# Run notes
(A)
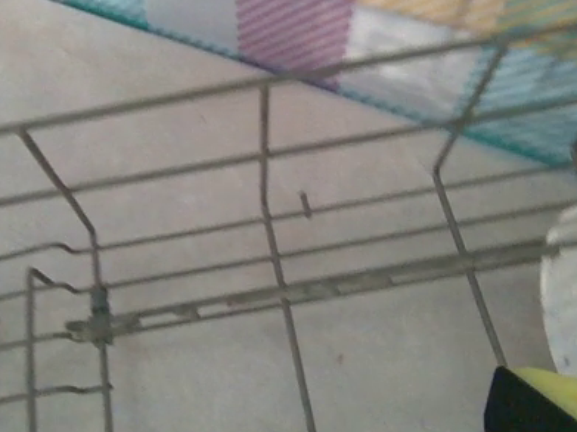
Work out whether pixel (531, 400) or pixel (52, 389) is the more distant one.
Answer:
Pixel (52, 389).
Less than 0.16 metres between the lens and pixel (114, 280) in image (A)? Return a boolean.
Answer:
False
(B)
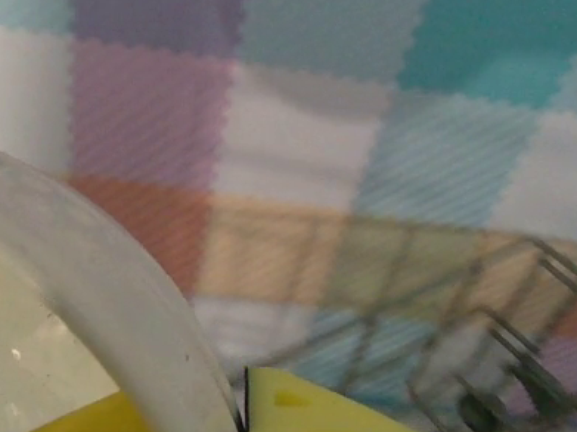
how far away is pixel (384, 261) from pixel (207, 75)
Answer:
0.178 metres.
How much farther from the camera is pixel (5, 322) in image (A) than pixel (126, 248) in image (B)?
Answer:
0.294 metres.
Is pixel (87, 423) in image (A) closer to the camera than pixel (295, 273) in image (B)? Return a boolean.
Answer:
True
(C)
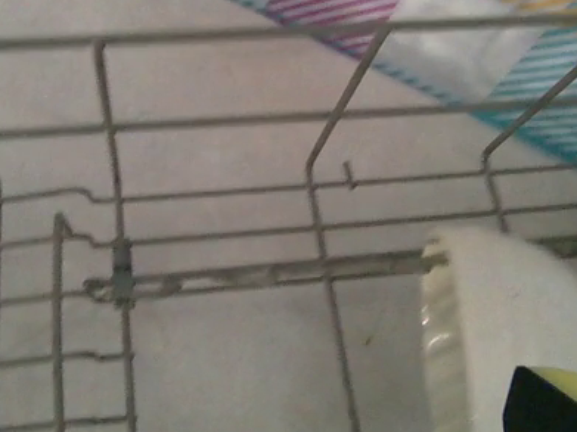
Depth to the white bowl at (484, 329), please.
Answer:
0.209 metres.
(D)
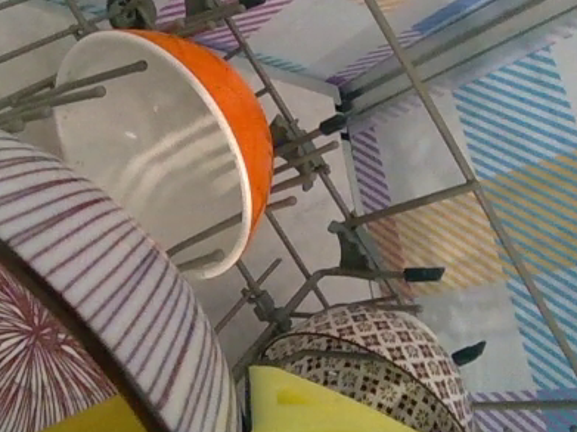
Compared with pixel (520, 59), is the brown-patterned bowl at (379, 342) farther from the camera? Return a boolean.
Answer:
False
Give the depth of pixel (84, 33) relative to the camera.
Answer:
0.309 metres.
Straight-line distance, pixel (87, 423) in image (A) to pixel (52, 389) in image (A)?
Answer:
0.030 metres.
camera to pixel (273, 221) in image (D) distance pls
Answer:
0.428 metres.
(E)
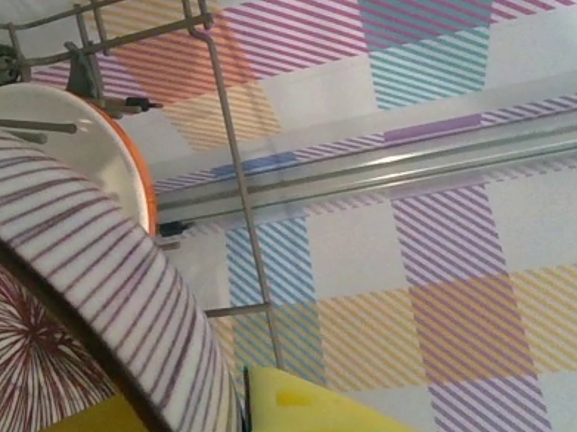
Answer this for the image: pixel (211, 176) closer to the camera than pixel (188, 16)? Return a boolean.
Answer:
False
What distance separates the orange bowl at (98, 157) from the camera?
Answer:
0.245 metres.
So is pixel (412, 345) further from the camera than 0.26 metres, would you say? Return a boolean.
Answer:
True
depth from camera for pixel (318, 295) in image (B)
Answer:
0.418 metres.
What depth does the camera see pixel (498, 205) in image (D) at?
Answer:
0.521 metres.
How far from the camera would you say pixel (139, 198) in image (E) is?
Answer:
0.245 metres.
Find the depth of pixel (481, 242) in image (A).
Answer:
0.403 metres.
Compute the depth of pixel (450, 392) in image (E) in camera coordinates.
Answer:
0.531 metres.
